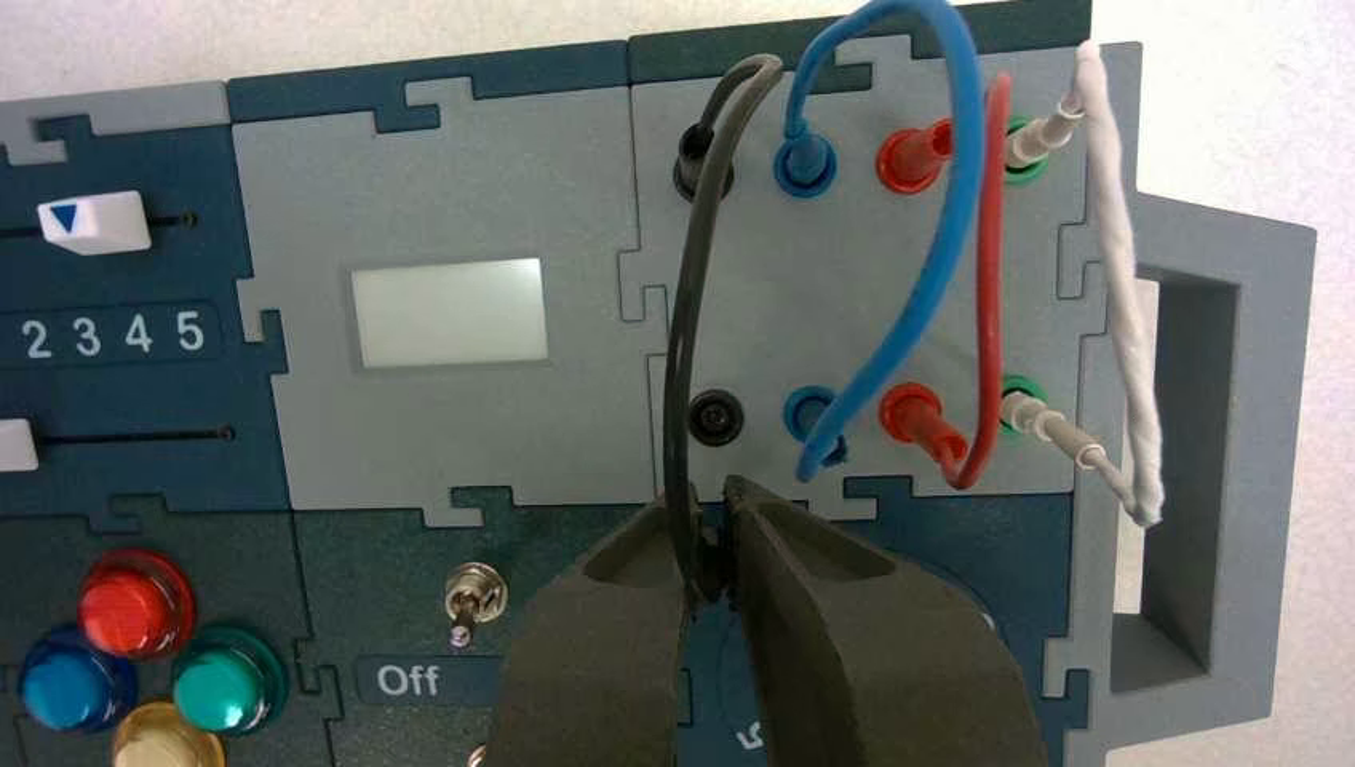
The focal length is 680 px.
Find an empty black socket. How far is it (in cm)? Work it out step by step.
Pixel: (715, 419)
Endpoints: (716, 390), (716, 446)
Size in pixels = 446 - 390 = 56 px
Physical size ~ 1.4 cm
Distance = focal length * physical size / size in pixels = 680 * 1.4 / 56 = 17.0 cm
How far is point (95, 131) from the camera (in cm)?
17.0
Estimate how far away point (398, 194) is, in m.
0.165
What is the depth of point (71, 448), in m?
0.186
